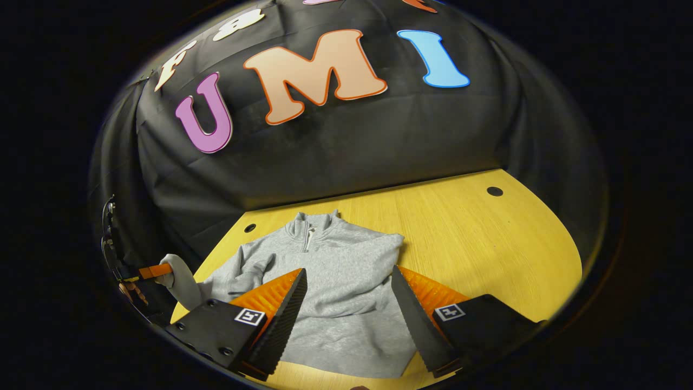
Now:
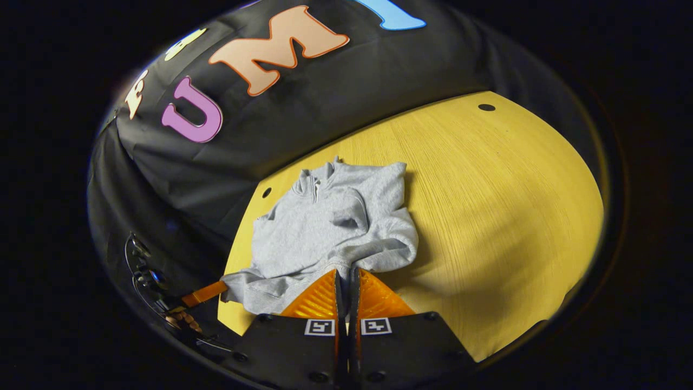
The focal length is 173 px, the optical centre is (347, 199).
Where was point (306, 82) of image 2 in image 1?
[326, 126]
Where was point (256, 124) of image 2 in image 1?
[263, 156]
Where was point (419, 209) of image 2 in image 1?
hidden
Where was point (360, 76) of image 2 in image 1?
[380, 137]
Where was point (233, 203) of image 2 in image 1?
[211, 223]
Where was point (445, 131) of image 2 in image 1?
[445, 210]
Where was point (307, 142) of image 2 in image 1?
[306, 190]
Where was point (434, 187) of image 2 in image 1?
[424, 267]
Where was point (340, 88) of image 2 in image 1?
[357, 144]
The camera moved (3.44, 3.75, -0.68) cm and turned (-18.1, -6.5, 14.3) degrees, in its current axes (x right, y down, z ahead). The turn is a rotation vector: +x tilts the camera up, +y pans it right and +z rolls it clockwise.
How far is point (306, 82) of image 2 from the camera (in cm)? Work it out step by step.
Same point in image 1: (326, 126)
Lens distortion: too large to triangulate
Estimated depth ≈ 37.6 cm
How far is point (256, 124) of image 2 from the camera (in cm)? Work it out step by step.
Same point in image 1: (263, 156)
Lens distortion: too large to triangulate
Estimated depth ≈ 46.7 cm
